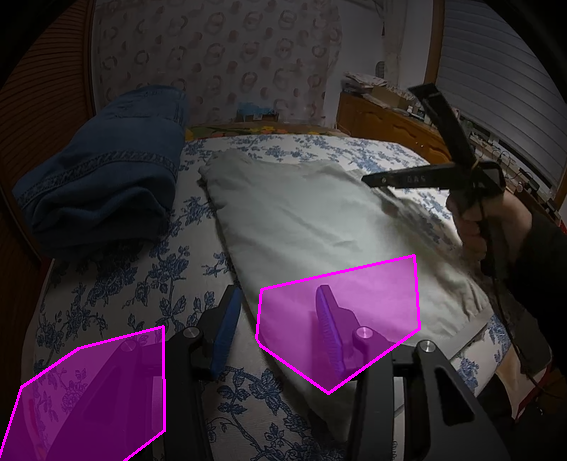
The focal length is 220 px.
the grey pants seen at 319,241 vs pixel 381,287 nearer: pixel 381,287
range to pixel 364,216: 20.9 cm
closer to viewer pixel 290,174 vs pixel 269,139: pixel 290,174
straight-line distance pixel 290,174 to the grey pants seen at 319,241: 10.8 cm
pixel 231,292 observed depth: 11.4 cm
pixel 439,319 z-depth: 12.9 cm
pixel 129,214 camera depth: 14.4 cm
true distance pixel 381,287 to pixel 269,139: 30.9 cm
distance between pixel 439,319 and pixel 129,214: 25.8 cm
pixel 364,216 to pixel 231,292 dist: 15.6 cm
